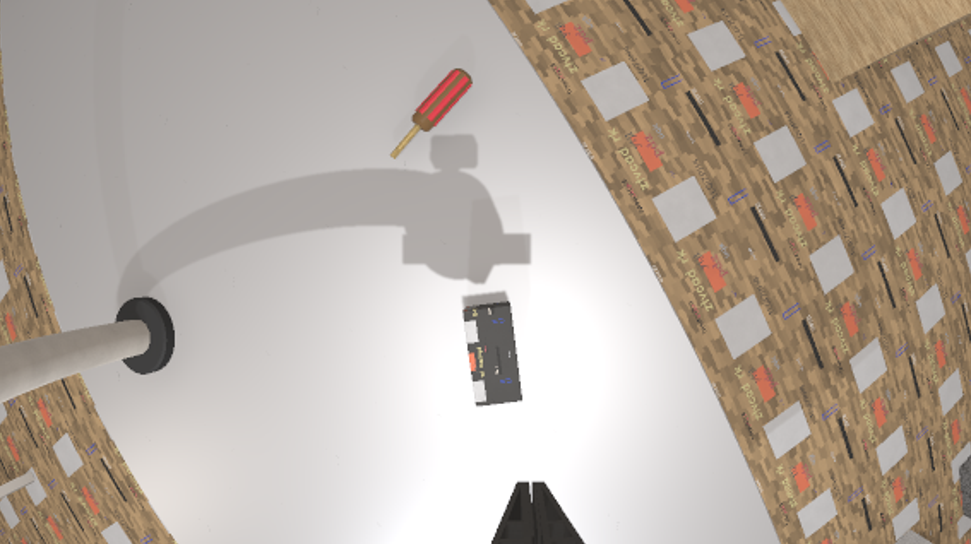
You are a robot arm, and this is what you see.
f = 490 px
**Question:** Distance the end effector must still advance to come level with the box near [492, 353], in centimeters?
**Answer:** 29.6cm or so.

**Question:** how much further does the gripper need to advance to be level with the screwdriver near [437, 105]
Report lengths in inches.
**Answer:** Around 12.9in forward.

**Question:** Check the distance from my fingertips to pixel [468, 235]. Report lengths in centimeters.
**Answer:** About 37.1cm straight-line.

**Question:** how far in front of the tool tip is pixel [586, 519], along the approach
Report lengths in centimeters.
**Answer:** Estimated 35.5cm.

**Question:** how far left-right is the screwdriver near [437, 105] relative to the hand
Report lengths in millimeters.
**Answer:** Approximately 76mm to the left.

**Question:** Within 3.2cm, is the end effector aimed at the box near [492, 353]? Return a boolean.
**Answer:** True

